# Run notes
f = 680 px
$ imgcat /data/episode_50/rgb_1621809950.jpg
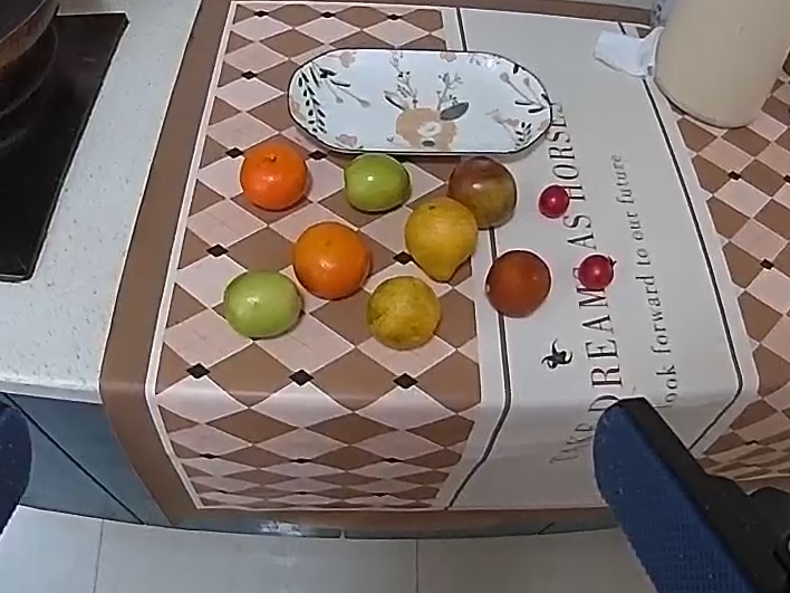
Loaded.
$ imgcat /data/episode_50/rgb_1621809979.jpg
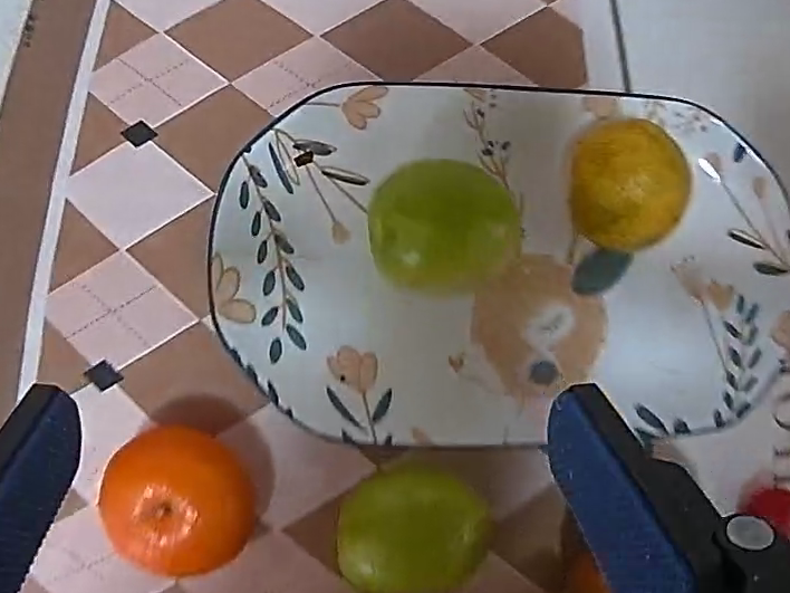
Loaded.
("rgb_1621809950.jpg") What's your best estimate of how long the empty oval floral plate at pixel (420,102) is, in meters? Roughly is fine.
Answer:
0.28m.
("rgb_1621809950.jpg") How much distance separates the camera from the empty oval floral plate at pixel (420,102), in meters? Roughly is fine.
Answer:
0.72m.
